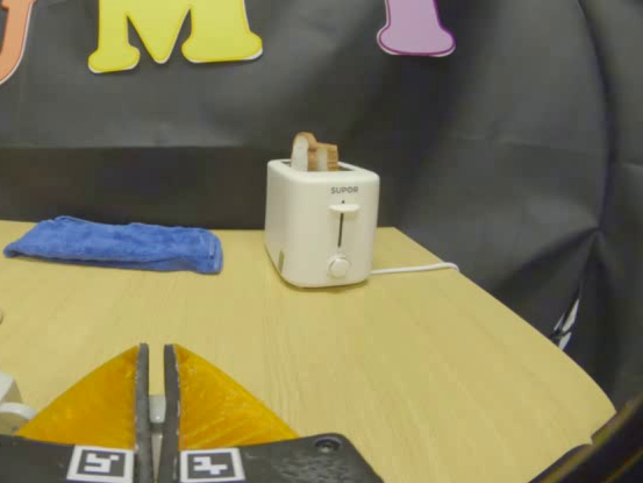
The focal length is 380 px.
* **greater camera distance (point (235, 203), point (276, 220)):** Point (235, 203).
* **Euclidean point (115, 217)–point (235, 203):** 9.8 inches.
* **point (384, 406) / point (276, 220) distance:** 13.8 inches.
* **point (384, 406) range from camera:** 11.2 inches.
